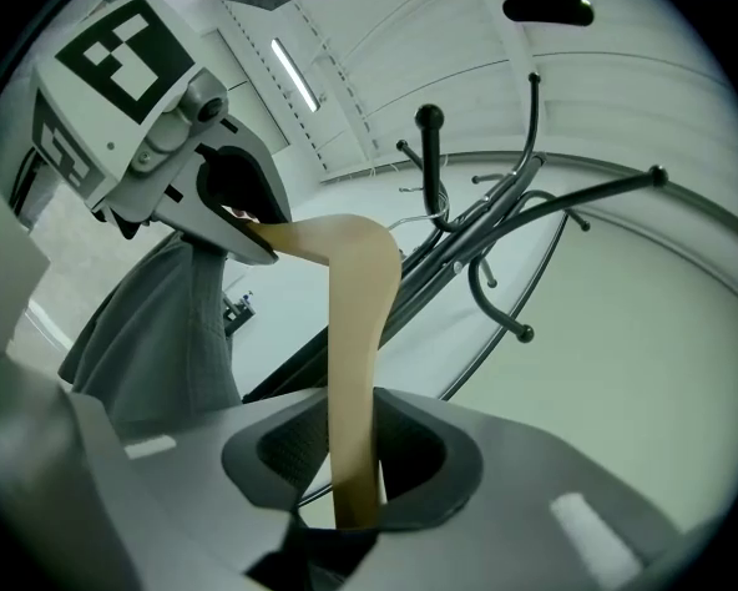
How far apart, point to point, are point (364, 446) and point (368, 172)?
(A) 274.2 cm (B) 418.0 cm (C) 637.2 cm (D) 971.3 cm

(A)

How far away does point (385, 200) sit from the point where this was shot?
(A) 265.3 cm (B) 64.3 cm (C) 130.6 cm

(C)

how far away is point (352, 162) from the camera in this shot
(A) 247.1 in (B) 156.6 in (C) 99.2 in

(C)

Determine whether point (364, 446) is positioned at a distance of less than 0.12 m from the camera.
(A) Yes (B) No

(A)

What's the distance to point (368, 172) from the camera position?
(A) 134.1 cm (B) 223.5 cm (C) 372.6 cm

(B)

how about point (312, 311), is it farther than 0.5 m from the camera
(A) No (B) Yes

(B)

